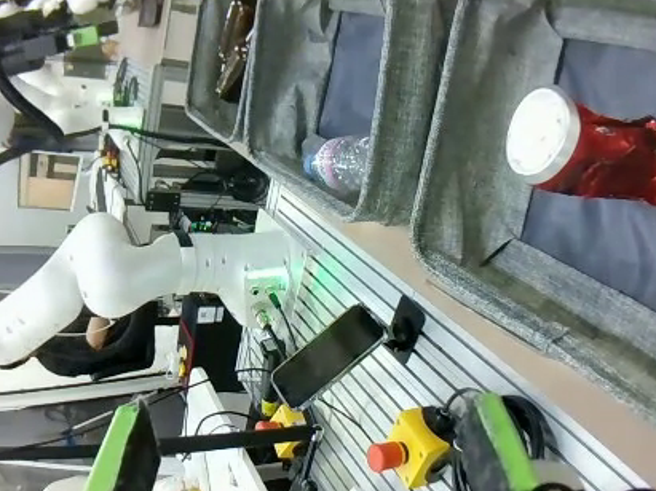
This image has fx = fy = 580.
* **front-most of the spot at (x=321, y=228), the spot at (x=559, y=13):** The spot at (x=559, y=13)
* **d_depth(the spot at (x=29, y=185), the spot at (x=267, y=158)):** 237.8 centimeters
* **sensor-to-spot at (x=588, y=220) distance:** 38.1 centimeters
* **farther from viewpoint the spot at (x=391, y=330) vs the spot at (x=644, y=113):** The spot at (x=391, y=330)
* **the spot at (x=29, y=185) to the spot at (x=267, y=158) straight line:** 291.9 centimeters
